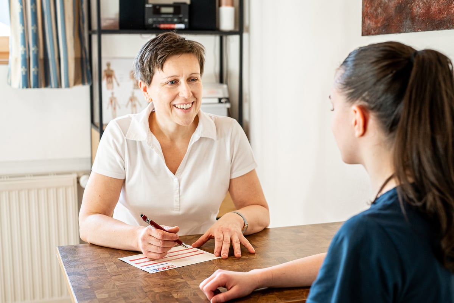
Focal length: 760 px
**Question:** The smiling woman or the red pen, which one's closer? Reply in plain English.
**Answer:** The red pen sits closer.

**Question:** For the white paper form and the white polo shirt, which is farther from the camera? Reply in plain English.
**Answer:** the white polo shirt

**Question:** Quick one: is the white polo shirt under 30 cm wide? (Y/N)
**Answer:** N.

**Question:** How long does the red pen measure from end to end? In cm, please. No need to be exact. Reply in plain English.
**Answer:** That's around 13 cm.

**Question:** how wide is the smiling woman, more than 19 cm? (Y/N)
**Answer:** Y.

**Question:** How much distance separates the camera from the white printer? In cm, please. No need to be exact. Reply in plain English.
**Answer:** It's about 284 cm away.

